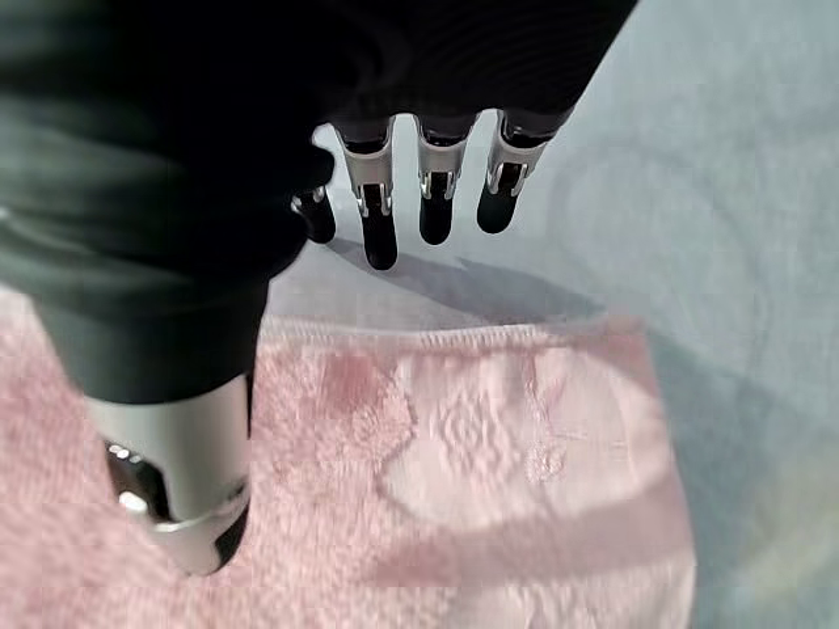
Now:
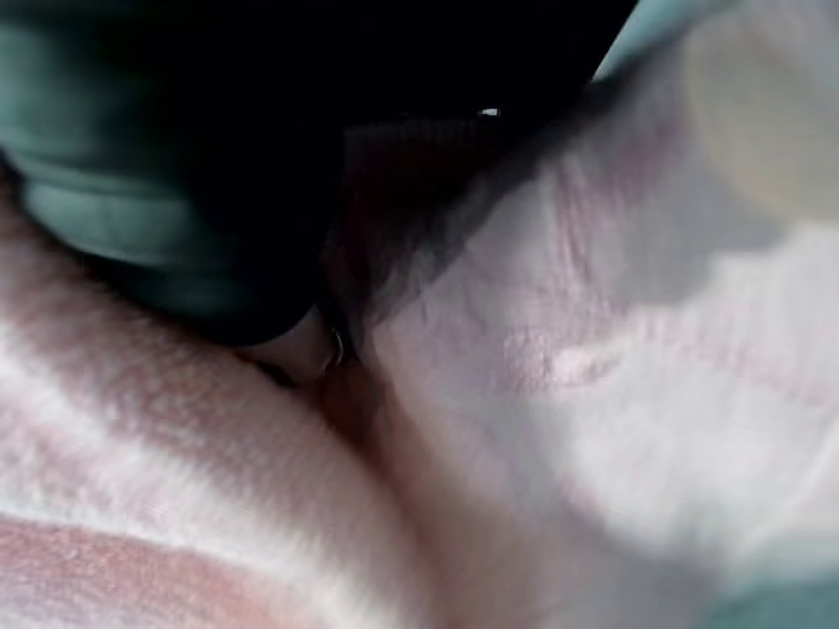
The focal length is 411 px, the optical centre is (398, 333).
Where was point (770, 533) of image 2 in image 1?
out of view
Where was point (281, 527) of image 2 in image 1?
out of view
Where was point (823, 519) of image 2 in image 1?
out of view
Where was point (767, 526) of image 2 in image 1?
out of view
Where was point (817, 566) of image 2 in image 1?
out of view
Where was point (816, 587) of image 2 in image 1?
out of view
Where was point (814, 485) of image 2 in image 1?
out of view
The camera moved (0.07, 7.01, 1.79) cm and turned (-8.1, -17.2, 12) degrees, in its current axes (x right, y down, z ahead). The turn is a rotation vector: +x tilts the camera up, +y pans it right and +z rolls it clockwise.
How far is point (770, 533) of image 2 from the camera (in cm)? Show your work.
In image 1: out of view, so can't triangulate
Estimated depth ≈ 13.2 cm
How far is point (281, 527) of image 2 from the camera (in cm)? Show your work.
In image 1: out of view, so can't triangulate
Estimated depth ≈ 8.6 cm
